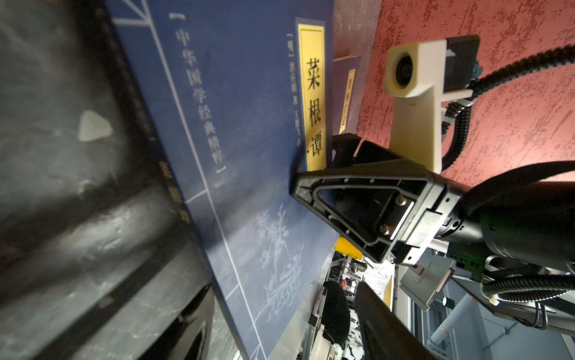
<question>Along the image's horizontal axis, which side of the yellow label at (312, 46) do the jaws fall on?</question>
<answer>left</answer>
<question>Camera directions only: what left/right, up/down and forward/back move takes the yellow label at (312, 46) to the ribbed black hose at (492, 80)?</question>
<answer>126 mm right / 9 mm down / 21 mm forward</answer>
